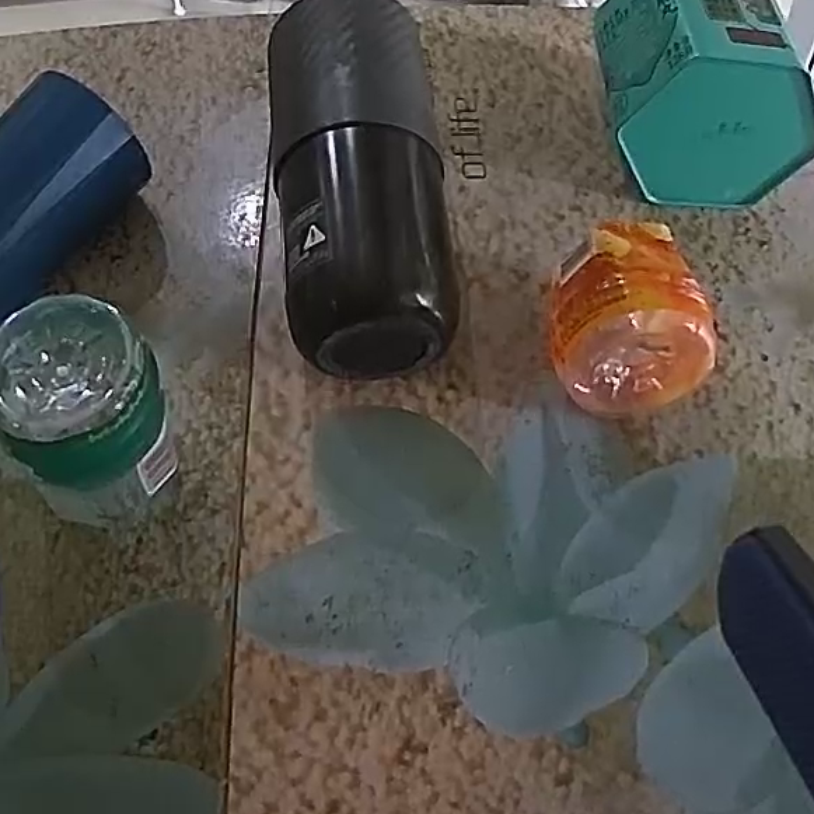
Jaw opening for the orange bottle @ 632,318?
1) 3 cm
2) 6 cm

2)

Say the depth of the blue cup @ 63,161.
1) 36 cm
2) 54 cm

1)

